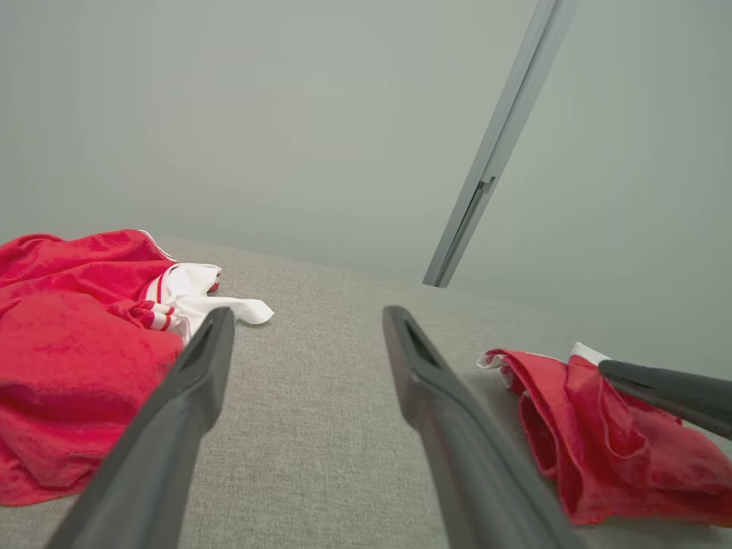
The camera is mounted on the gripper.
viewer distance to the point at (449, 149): 749 millimetres
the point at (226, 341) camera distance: 90 millimetres
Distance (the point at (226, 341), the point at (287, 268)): 374 millimetres
